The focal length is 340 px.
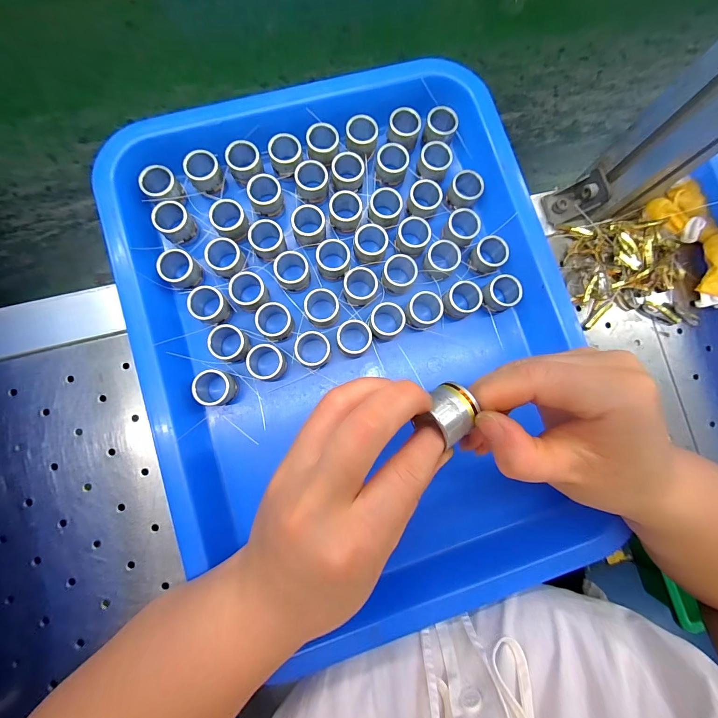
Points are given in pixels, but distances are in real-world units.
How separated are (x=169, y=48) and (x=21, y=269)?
22.7 cm

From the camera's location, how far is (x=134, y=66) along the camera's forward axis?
11.60 inches

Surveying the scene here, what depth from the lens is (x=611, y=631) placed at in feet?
0.673

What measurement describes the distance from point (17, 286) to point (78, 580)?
8.70 inches

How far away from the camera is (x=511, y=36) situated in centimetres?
32.4

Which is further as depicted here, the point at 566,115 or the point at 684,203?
the point at 566,115

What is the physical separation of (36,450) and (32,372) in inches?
2.20

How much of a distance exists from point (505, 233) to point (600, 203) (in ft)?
0.279

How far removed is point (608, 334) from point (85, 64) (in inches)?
19.55

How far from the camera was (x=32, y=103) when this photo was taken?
283 millimetres

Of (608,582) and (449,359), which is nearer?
(449,359)

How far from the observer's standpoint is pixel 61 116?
28.2 centimetres

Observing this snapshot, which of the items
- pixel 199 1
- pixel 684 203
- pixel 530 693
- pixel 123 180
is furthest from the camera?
pixel 199 1

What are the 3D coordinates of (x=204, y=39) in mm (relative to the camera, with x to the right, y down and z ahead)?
(-138, -285, 304)

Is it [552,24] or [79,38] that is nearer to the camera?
[79,38]

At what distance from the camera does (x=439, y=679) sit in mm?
190

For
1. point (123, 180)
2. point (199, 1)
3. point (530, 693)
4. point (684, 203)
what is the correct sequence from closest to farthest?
point (530, 693) → point (123, 180) → point (684, 203) → point (199, 1)

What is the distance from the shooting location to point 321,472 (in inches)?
4.80

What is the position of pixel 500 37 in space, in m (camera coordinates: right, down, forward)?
(0.134, -0.305, 0.323)

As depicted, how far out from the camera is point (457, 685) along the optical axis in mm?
187

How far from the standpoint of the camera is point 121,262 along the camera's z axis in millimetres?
227

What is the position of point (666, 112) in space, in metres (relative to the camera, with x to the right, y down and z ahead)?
(0.193, -0.155, 0.214)

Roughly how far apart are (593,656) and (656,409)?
0.151m
